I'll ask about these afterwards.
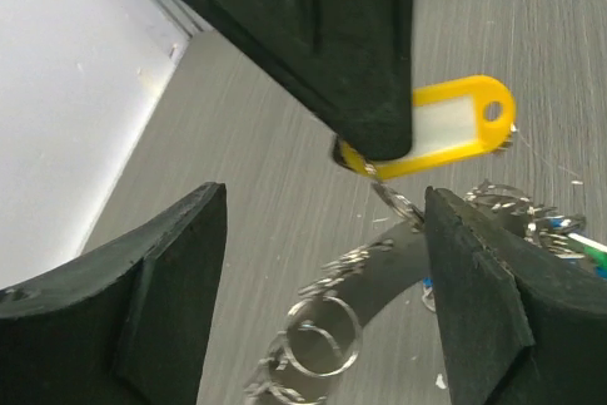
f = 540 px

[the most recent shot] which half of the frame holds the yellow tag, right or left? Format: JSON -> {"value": "right"}
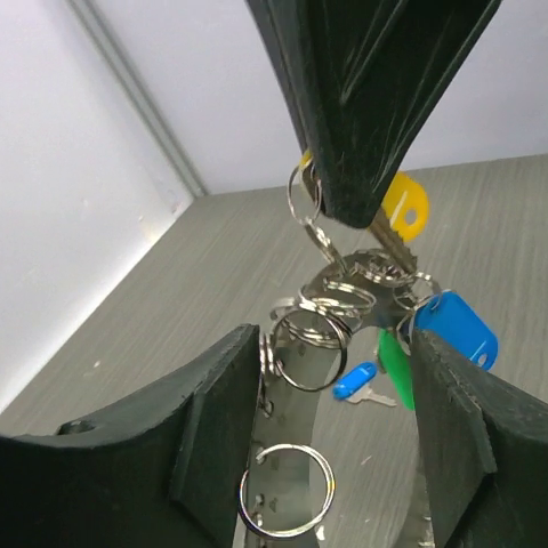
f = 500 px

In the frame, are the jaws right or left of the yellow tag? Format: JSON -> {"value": "left"}
